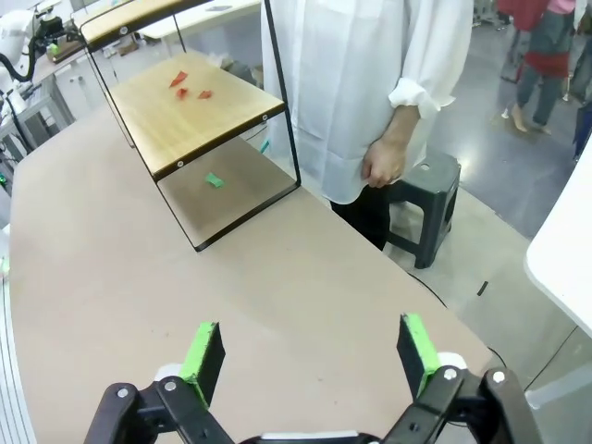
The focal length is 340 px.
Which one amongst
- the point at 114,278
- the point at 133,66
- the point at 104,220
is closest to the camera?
the point at 114,278

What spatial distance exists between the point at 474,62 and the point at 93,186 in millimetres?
3093

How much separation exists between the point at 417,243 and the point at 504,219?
526mm

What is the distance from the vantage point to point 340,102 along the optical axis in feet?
1.98

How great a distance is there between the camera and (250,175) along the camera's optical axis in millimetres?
600

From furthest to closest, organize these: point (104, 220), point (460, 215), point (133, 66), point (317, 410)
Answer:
1. point (133, 66)
2. point (460, 215)
3. point (104, 220)
4. point (317, 410)

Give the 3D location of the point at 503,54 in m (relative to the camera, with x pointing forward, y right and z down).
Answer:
(2.578, 2.094, -1.780)

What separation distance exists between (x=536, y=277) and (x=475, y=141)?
168.1cm

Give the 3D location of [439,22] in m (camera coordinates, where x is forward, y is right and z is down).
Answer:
(0.432, 0.232, -0.336)

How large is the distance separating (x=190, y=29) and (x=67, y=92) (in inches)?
69.76

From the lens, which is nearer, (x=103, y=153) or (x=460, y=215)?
(x=103, y=153)

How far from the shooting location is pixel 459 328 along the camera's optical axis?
14.70 inches

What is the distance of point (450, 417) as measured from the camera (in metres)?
0.09

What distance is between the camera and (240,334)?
411 mm

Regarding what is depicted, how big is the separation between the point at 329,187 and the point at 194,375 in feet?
2.34

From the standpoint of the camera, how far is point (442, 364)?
9.5 centimetres

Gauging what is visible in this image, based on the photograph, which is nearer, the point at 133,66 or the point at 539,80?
the point at 539,80

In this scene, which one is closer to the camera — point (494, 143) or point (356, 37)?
point (356, 37)

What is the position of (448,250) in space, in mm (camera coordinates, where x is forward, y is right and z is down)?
(1363, 667, 88)

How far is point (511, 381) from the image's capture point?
78 millimetres

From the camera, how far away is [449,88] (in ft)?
1.76

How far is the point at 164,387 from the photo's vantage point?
89mm

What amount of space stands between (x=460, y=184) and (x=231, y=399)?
1611 mm
